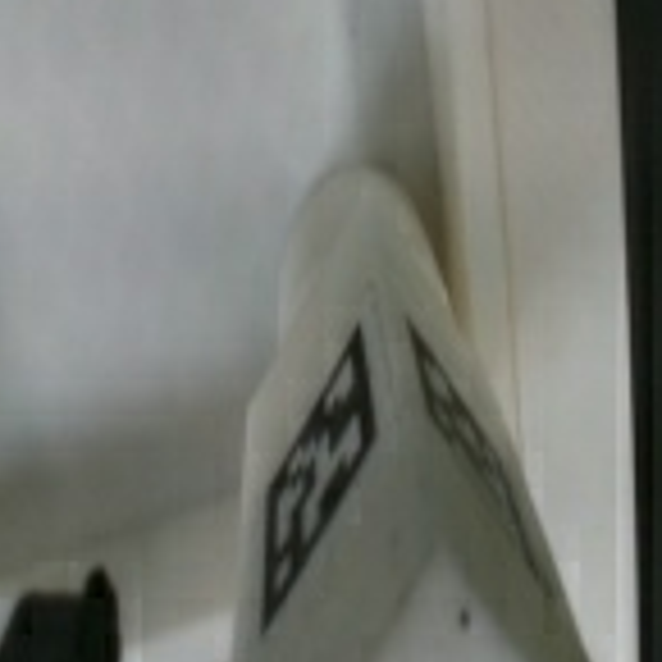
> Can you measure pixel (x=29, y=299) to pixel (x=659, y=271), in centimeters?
13.6 cm.
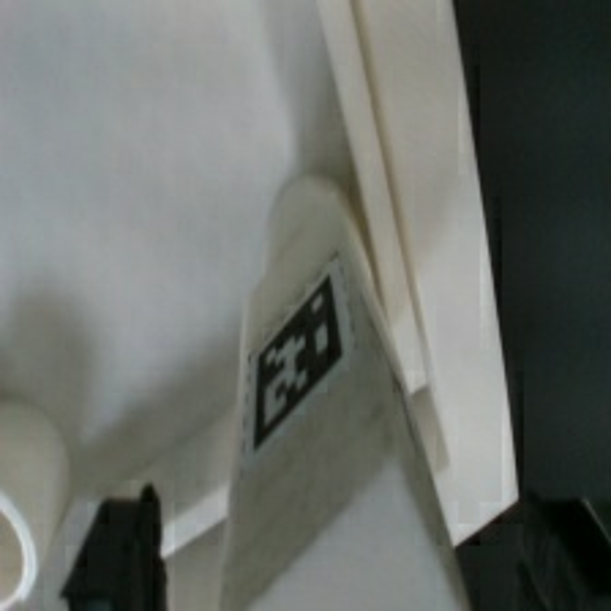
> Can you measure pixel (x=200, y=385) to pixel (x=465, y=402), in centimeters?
8.9 cm.
